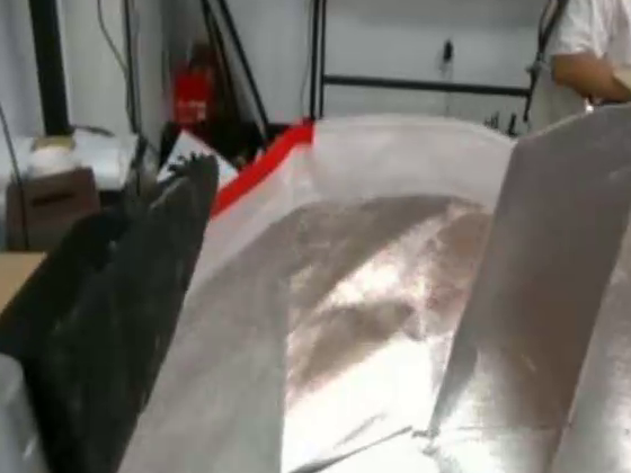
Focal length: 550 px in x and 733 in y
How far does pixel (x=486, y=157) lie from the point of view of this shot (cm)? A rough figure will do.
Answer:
26 centimetres
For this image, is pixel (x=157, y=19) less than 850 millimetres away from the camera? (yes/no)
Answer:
no
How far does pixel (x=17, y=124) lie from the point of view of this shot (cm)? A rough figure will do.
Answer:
122 centimetres
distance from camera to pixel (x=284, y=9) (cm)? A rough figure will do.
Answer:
272 centimetres
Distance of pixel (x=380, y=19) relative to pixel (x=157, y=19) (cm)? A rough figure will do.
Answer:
111 centimetres
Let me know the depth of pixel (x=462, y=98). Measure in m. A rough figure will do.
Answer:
2.82 metres
